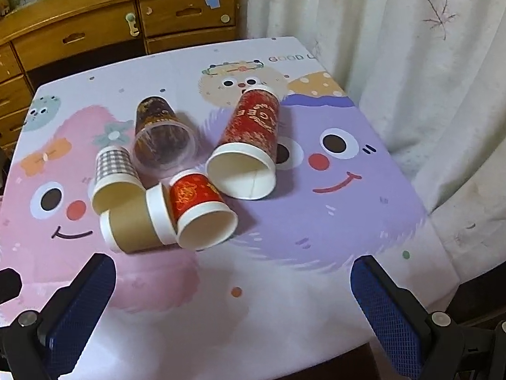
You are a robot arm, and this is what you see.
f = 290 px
Can you tell me if the brown cup at (136, 228) is right or left of the tall red cup at (252, 123) in this shot? left
Quick one: in the image, is the tall red cup at (252, 123) down or up from the small red cup at (197, 207)? up
Which vertical direction in the frame gets the tall red cup at (252, 123) over to the brown cup at (136, 228)? down
Is the tall red cup at (252, 123) too wide for the robot's fingers, which open to 14 cm? Answer yes or no. no
